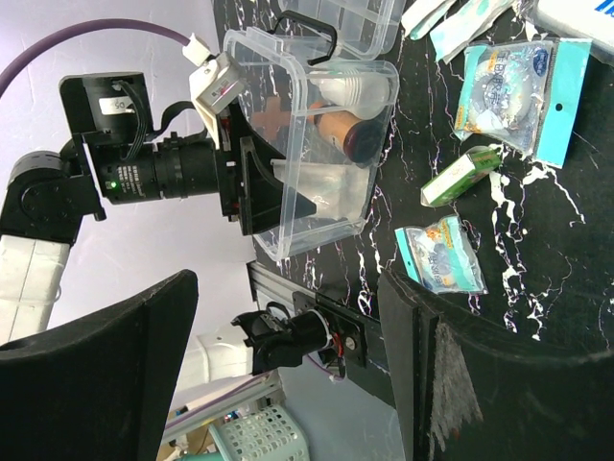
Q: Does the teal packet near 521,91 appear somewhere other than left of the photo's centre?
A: Yes
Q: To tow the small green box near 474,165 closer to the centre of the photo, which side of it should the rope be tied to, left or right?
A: Left
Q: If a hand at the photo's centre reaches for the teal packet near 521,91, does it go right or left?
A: Right
